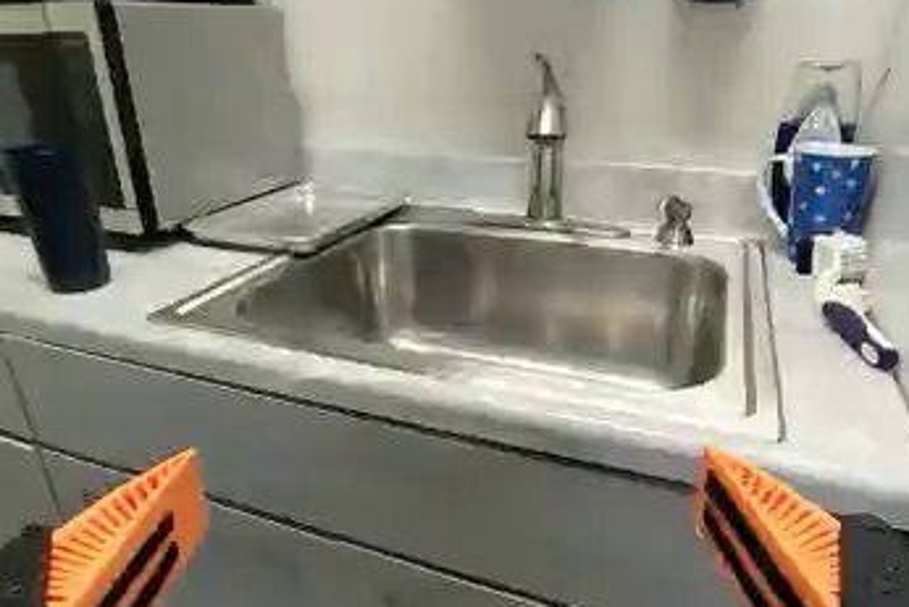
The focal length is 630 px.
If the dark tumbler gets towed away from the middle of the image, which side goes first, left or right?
left

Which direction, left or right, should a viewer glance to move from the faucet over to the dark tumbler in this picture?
left

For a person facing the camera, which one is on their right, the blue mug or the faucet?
the faucet

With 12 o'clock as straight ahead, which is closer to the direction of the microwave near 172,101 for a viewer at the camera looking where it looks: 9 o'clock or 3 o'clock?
9 o'clock

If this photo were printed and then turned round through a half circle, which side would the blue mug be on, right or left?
left

